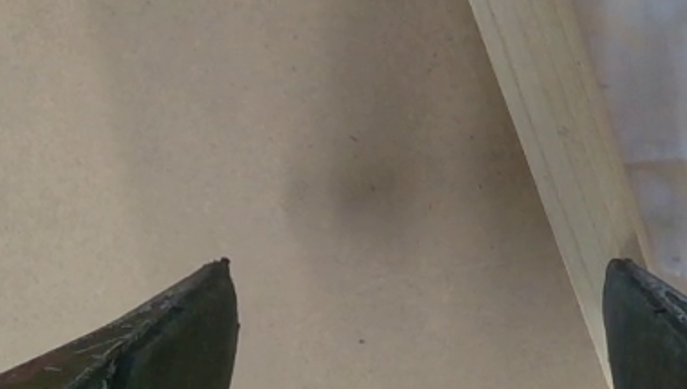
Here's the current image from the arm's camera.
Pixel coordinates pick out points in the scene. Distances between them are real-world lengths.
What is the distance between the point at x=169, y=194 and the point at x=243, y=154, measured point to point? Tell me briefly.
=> Looks like 2.4 cm.
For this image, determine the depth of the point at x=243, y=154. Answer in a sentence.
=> It's about 18.2 cm away.
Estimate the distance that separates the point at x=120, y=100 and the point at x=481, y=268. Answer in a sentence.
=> That's roughly 9.2 cm.
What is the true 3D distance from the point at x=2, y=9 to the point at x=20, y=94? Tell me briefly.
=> Roughly 2.0 cm in a straight line.
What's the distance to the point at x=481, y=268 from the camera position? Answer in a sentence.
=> I'd estimate 17.3 cm.
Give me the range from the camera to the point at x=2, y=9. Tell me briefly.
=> Maybe 18.9 cm.
